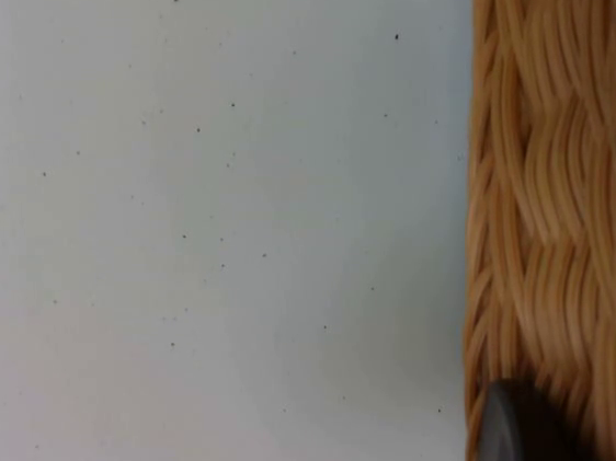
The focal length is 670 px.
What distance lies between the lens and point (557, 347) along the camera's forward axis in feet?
0.361

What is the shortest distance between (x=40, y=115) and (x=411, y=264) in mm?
130

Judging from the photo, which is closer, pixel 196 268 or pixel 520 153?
pixel 520 153

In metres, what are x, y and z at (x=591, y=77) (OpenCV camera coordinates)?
(0.045, -0.024, 0.108)

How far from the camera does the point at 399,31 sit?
24.3 centimetres

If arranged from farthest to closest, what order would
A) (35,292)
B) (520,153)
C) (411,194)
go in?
(411,194)
(35,292)
(520,153)

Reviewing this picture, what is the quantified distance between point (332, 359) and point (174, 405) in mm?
55

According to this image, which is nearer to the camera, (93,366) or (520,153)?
(520,153)

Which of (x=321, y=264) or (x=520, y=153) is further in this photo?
(x=321, y=264)

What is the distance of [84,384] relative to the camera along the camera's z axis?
0.611 feet

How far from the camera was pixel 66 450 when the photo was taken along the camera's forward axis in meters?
0.183

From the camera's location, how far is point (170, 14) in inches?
8.14

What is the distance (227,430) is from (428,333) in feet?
0.264

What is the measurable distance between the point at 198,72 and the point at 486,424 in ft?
0.455

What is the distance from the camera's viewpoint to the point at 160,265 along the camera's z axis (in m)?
0.199

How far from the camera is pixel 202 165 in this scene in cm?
20.7

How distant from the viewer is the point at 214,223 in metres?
0.208

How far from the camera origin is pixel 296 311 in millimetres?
219

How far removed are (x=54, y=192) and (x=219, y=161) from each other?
0.050 m

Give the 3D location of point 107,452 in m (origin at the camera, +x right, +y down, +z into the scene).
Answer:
(-0.055, 0.062, 0.188)

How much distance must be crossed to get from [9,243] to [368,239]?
11.3 cm

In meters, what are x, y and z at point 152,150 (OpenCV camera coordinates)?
(-0.046, -0.024, 0.200)

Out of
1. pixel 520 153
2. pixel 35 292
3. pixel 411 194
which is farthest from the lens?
pixel 411 194
